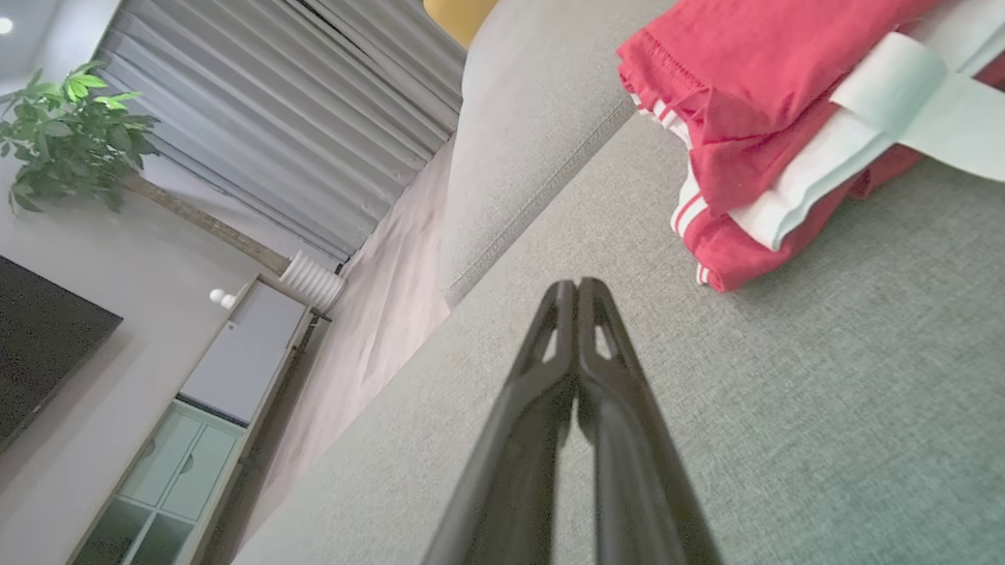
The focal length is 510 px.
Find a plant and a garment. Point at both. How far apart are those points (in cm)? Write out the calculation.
Plant: pixel (74, 131), depth ≈ 250.8 cm
Garment: pixel (839, 18), depth ≈ 16.5 cm
Gap in the image plane ≈ 268.7 cm
Depth gap = 250.8 − 16.5 = 234.3 cm
Total distance = √(gap in the image plane² + depth gap²) = √(268.7² + 234.3²) = 356.5 cm
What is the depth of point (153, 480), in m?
1.82
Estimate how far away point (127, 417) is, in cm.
220.1
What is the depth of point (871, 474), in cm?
13.1
